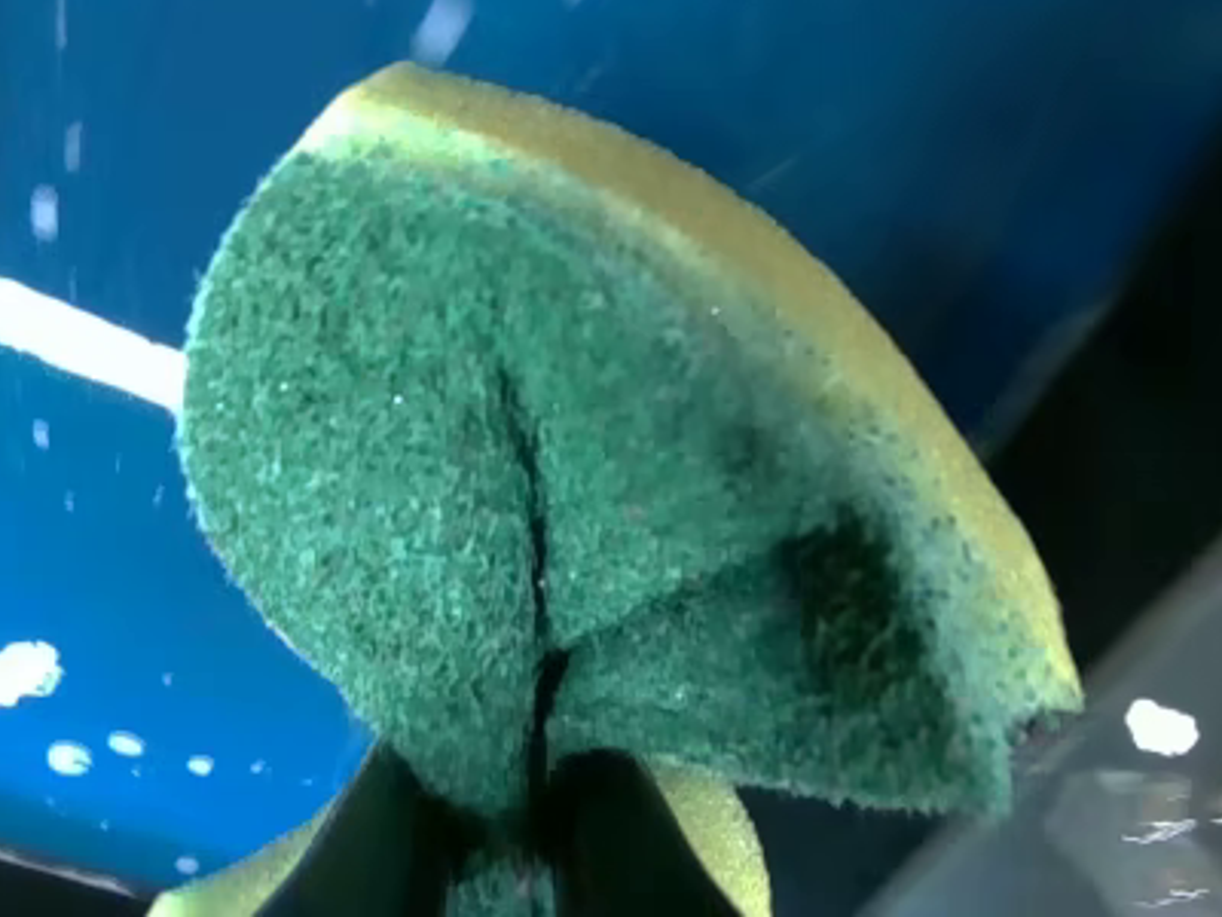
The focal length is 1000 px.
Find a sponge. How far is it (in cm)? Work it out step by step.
Pixel: (600, 505)
Edges: (278, 164), (893, 806)
Size in pixels = sqrt((893 - 278)^2 + (806 - 164)^2) = 889 px
True size: about 6.6 cm
Distance from the camera = focal length * true size / size in pixels = 1000 * 6.6 / 889 = 7.4 cm
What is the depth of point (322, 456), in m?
0.07
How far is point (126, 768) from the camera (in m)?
0.20
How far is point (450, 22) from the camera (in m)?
0.13
